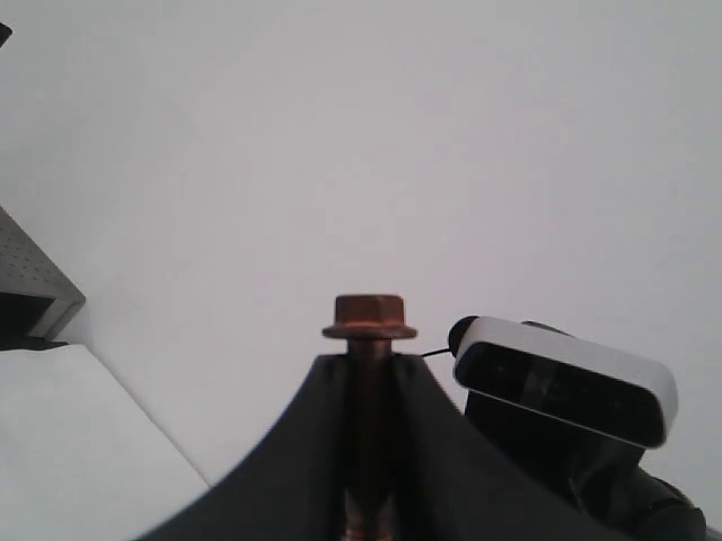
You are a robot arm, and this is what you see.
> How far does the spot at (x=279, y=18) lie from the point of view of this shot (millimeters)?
879 mm or so.
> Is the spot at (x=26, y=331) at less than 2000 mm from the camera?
yes
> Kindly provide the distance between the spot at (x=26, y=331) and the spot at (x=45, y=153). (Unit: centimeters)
Approximately 30.8 cm.
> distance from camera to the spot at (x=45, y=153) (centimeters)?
94.3 cm or so.
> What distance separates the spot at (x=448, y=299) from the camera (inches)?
The spot at (x=448, y=299) sits about 30.1 in away.
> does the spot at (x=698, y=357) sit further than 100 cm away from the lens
no
